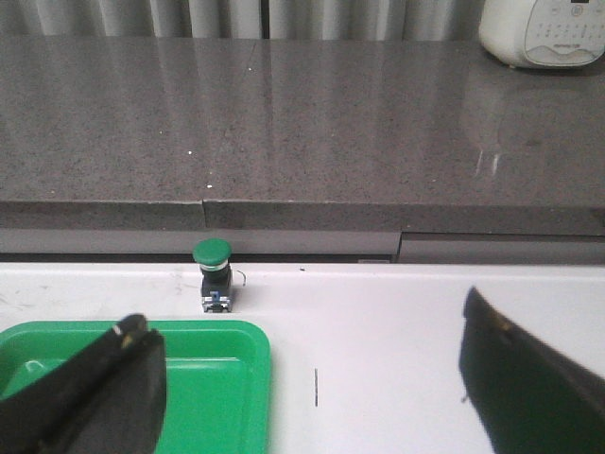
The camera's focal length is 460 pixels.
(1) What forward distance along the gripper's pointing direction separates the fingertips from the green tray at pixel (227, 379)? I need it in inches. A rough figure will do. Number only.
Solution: 10
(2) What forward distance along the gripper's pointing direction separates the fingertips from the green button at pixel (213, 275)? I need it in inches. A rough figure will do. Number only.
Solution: 13
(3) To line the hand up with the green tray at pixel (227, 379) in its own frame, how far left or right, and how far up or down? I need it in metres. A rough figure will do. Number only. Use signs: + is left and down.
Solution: [0.07, 0.22]
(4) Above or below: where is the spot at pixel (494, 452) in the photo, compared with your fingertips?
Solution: below
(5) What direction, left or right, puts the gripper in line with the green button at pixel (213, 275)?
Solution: left
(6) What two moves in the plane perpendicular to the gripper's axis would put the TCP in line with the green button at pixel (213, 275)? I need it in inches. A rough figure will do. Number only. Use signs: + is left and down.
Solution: [4, 6]
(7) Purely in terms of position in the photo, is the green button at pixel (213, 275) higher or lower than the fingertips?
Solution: higher
